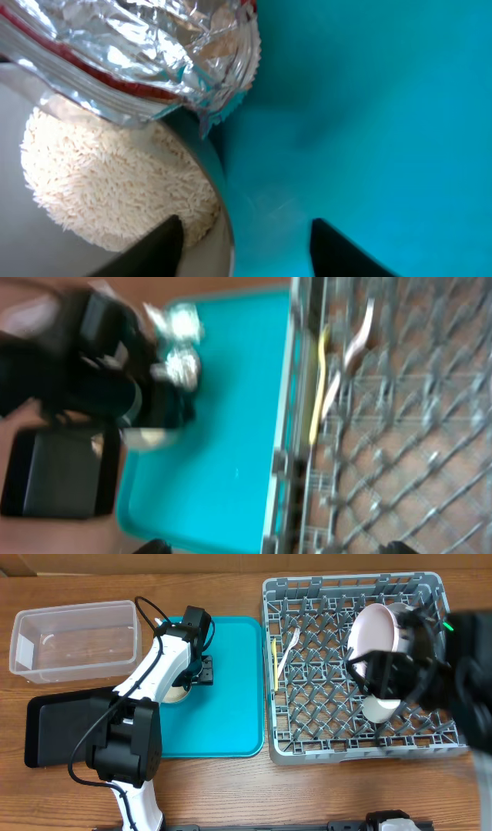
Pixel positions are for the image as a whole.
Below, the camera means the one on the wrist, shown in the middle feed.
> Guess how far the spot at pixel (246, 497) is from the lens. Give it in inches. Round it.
20 inches.
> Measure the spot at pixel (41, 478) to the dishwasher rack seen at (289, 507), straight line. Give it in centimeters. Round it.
My estimate is 57 centimeters.
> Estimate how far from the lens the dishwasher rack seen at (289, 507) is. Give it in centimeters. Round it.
Somewhere near 41 centimeters.
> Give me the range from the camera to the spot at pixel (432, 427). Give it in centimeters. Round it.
It's about 40 centimeters away.
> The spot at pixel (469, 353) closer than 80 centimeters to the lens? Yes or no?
Yes.
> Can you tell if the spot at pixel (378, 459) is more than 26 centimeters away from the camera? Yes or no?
Yes.
